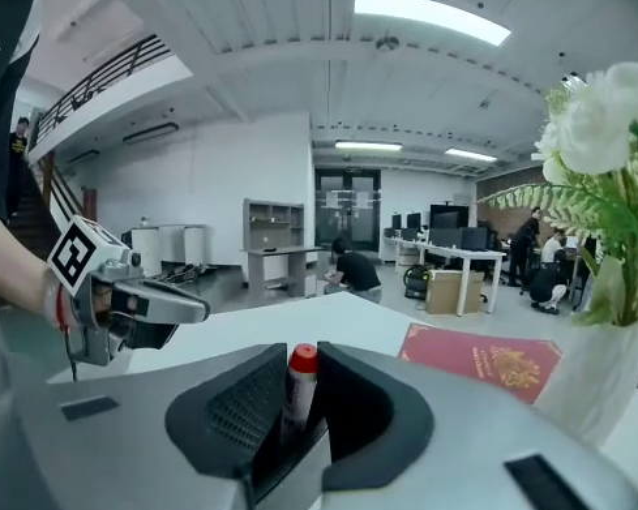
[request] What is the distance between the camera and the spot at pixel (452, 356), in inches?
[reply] 9.8 in
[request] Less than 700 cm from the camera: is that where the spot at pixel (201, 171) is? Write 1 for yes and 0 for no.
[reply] 1
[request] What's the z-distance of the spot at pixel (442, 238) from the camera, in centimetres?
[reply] 245.1 cm
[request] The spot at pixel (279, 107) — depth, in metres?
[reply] 2.585 m
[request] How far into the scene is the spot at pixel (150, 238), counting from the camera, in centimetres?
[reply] 225.2 cm
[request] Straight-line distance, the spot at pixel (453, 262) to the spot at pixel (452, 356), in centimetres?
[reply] 340.1 cm
